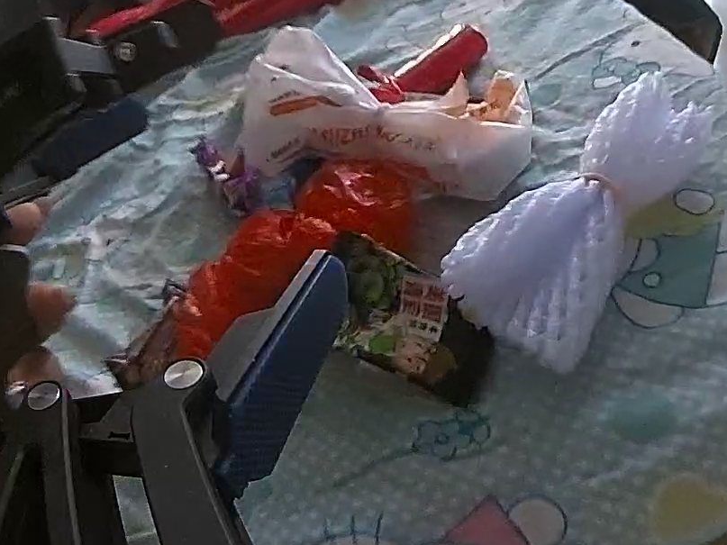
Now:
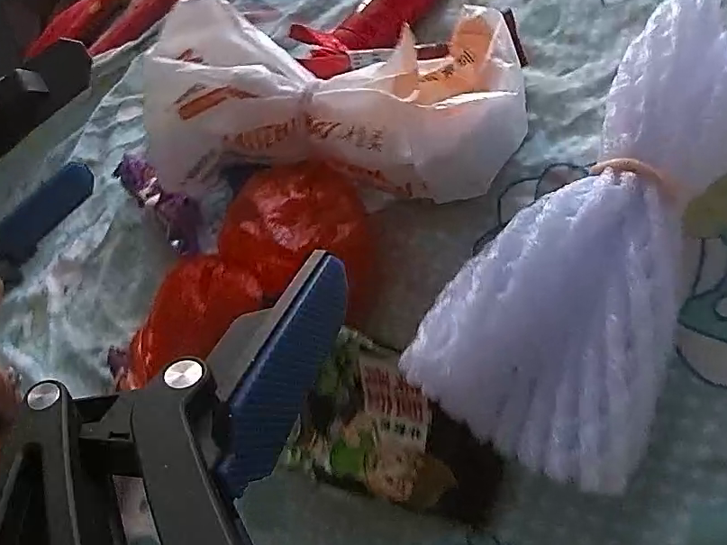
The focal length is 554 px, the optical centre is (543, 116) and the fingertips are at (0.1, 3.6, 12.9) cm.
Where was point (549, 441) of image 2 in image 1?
[527, 326]
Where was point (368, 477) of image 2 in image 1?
[394, 356]
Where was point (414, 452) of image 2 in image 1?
[430, 342]
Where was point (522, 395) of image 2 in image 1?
[510, 303]
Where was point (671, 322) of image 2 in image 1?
[611, 278]
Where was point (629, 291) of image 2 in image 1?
[586, 246]
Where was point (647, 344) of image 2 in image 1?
[594, 281]
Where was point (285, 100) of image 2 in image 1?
[363, 112]
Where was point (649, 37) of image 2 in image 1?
[619, 103]
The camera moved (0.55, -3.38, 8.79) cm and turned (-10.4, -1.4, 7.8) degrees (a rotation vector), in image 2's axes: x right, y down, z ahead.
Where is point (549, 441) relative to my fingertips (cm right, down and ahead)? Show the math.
In image 1: (527, 326)
Lens distortion: too large to triangulate
Depth by eye ≈ 11.2 cm
Right of the camera ≈ 0.1 cm
Down from the camera ≈ 7.5 cm
From the fingertips = (right, down, depth) − fingertips = (0.1, 7.5, 11.2) − (0.1, 3.6, 12.9) = (0.0, 3.9, -1.7) cm
Would the fingertips close on that exact spot? no
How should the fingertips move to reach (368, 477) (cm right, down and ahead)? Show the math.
In image 1: (394, 356)
Lens distortion: too large to triangulate
Depth by eye ≈ 11.8 cm
Right of the camera ≈ -4.6 cm
Down from the camera ≈ 9.5 cm
From the fingertips = (right, down, depth) − fingertips = (-4.6, 9.5, 11.8) − (0.1, 3.6, 12.9) = (-4.7, 5.9, -1.1) cm
Would the fingertips close on that exact spot? no
